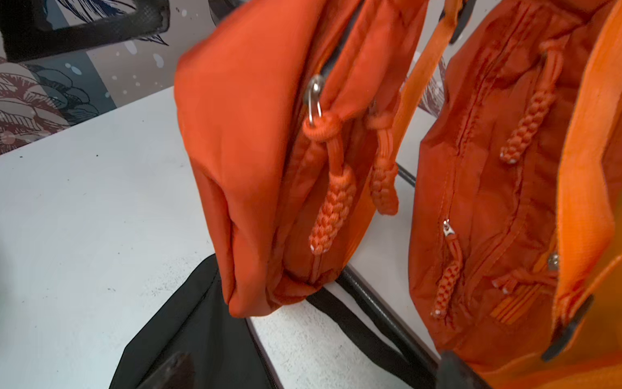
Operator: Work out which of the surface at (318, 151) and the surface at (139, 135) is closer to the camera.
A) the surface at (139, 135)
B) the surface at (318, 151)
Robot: B
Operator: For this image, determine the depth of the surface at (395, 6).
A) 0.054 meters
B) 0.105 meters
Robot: B
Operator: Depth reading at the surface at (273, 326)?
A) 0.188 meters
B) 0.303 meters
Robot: B
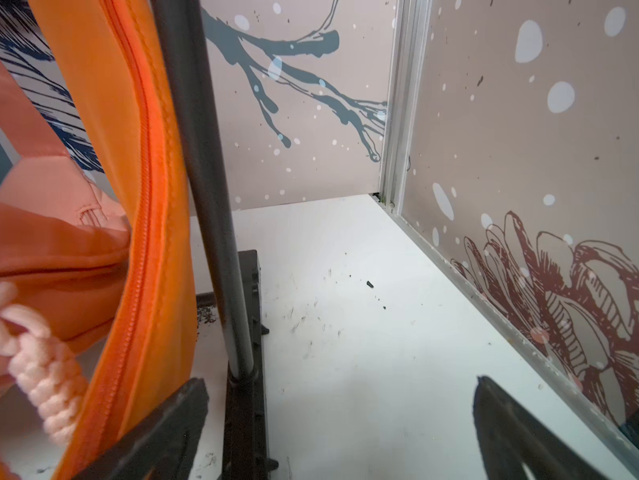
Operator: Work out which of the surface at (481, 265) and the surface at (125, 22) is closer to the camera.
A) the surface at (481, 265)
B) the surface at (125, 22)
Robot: B
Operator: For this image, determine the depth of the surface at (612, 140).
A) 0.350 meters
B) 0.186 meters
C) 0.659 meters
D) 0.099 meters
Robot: B
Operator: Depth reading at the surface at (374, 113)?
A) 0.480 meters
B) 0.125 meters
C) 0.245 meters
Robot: A
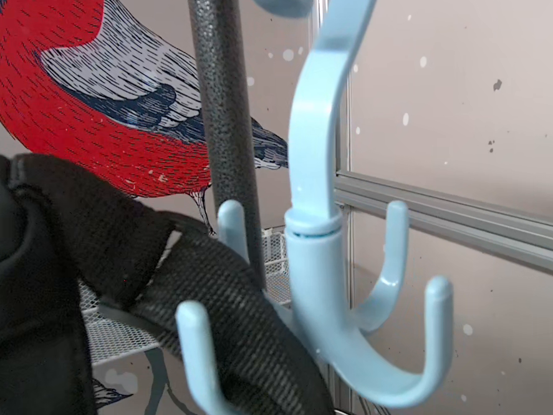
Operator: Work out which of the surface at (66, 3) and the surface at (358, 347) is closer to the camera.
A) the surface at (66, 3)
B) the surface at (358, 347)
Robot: B
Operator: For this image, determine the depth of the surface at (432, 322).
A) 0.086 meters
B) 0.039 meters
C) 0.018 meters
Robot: A
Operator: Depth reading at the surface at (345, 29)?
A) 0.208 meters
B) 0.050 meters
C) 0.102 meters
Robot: C
